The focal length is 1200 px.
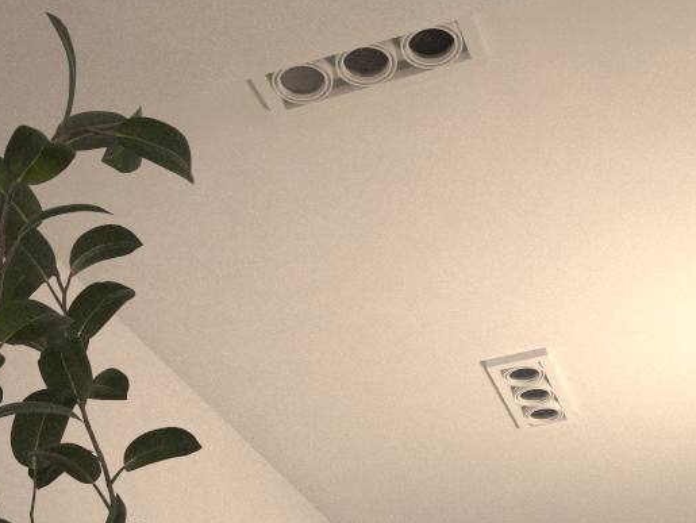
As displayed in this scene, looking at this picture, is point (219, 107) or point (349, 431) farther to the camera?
point (349, 431)

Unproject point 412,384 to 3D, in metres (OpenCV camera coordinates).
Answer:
(0.27, 0.52, 4.99)

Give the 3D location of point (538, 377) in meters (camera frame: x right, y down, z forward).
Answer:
(0.79, 0.48, 4.91)

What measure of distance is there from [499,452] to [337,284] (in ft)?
5.33

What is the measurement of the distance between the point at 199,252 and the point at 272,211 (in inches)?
13.5

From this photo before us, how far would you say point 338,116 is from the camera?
364 cm

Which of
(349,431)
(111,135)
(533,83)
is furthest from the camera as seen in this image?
(349,431)

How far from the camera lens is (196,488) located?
4771 mm

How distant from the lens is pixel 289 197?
3.95m

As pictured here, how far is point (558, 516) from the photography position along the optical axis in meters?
6.23

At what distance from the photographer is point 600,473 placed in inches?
228

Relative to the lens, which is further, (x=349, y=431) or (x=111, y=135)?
(x=349, y=431)

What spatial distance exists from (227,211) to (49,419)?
1.31 m

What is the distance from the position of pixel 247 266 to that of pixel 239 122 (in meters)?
0.75

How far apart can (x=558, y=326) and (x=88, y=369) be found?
2.30 meters

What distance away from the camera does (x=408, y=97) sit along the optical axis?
141 inches

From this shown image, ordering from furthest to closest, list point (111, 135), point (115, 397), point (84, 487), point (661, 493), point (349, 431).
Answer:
point (661, 493)
point (349, 431)
point (84, 487)
point (115, 397)
point (111, 135)

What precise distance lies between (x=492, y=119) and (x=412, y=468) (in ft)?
8.05

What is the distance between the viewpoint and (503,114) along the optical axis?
365 centimetres

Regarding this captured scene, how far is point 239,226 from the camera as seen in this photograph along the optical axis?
13.3 ft

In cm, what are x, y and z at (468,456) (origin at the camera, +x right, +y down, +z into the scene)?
(57, 92, 558)

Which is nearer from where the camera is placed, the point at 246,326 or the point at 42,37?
the point at 42,37

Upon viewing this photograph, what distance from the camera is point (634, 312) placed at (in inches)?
181
